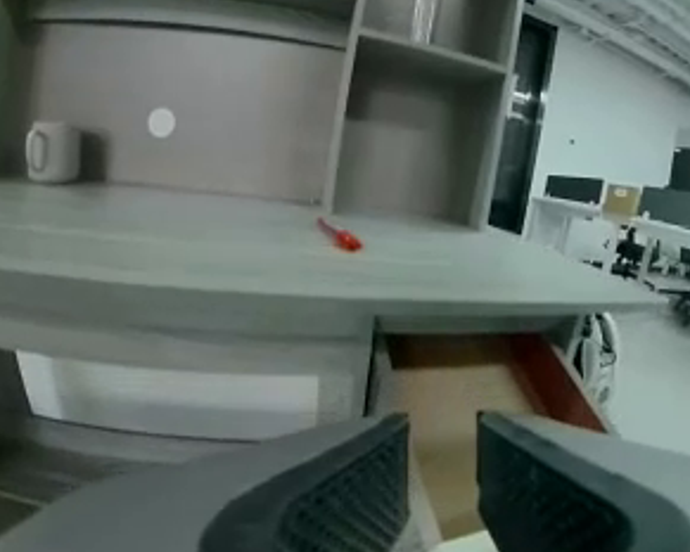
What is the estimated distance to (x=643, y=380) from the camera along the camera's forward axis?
1310mm

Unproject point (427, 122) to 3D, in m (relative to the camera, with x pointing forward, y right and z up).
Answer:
(0.607, 0.142, 0.284)

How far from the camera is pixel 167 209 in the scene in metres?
0.427

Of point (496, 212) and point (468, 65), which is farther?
point (496, 212)

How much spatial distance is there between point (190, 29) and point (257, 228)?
42.7cm

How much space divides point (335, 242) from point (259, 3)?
0.459m

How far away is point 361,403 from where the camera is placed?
294mm

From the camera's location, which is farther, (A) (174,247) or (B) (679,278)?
(B) (679,278)

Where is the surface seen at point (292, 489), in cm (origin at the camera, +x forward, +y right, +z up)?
(7.4, -1.3, -4.6)

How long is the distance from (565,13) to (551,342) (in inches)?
149.65

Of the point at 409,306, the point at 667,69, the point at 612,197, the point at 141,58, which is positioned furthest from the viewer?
the point at 667,69

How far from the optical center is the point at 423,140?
0.618 m

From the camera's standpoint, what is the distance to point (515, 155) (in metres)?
3.275

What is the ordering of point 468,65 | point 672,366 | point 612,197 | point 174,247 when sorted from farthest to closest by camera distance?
1. point 612,197
2. point 672,366
3. point 468,65
4. point 174,247

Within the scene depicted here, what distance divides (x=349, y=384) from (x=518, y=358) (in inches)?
7.98

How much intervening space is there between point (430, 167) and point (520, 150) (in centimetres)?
327.8

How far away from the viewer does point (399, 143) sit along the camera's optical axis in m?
0.617

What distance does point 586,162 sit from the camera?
3218 millimetres

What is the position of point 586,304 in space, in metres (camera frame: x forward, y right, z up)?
(0.238, 0.187, -0.026)

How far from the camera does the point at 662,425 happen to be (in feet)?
3.239

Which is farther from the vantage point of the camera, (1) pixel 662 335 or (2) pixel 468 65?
(1) pixel 662 335

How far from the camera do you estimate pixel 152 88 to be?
1.835ft

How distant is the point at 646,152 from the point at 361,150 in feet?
15.058
